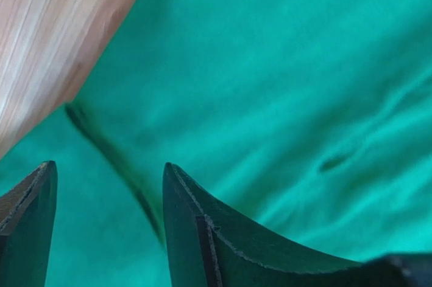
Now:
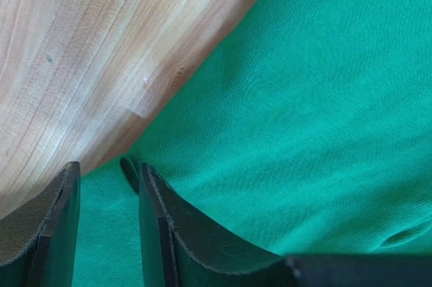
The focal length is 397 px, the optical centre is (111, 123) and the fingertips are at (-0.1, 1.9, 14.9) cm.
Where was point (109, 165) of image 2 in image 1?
[56, 113]
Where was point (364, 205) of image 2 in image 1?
[299, 132]
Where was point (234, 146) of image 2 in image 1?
[171, 84]
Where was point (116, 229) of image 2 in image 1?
[67, 179]
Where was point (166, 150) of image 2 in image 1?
[109, 94]
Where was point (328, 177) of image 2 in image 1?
[265, 109]
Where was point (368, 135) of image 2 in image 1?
[297, 63]
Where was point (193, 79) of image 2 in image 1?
[127, 19]
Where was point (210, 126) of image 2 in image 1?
[147, 65]
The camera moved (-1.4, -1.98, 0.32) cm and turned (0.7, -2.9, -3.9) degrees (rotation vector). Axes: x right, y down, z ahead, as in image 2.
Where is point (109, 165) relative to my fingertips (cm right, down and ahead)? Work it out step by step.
In image 1: (56, 113)
Lens distortion: small
Corrected for the turn = (56, 113) rotated by (-0.7, 2.9, 3.9) degrees = (77, 115)
Parallax in y = 115 − 165 = -50 px
Pixels from centre = 115 − 123 = -8 px
Depth = (focal length × move down − pixels from centre × move ahead) / parallax = (397 × (-1.98) − (-8) × 0.32) / (-50) = (-786.06 − (-2.56)) / (-50) = -783.5 / (-50) = 15.7 cm
Right of the camera = (x − centre x) × depth / focal length = (109 − 111) × 15.7 / 397 = -0.1 cm
Down from the camera = (y − centre y) × depth / focal length = (165 − 123) × 15.7 / 397 = 1.7 cm
Offset = (right, down, depth) − fingertips = (-0.1, 1.7, 15.7) − (-0.1, 1.9, 14.9) = (0.0, -0.2, 0.8) cm
Would the fingertips close on that exact spot? maybe
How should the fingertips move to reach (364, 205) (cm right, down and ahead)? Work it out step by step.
In image 1: (299, 132)
Lens distortion: small
Corrected for the turn = (299, 132) rotated by (-0.7, 2.9, 3.9) degrees = (323, 151)
Parallax in y = 151 − 205 = -54 px
Pixels from centre = 151 − 123 = 28 px
Depth = (focal length × move down − pixels from centre × move ahead) / parallax = (397 × (-1.98) − 28 × 0.32) / (-54) = (-786.06 − 8.96) / (-54) = -795.02 / (-54) = 14.7 cm
Right of the camera = (x − centre x) × depth / focal length = (364 − 111) × 14.7 / 397 = 9.4 cm
Down from the camera = (y − centre y) × depth / focal length = (205 − 123) × 14.7 / 397 = 3.0 cm
Offset = (right, down, depth) − fingertips = (9.4, 3.0, 14.7) − (-0.1, 1.9, 14.9) = (9.5, 1.1, -0.2) cm
Would the fingertips close on that exact spot? no
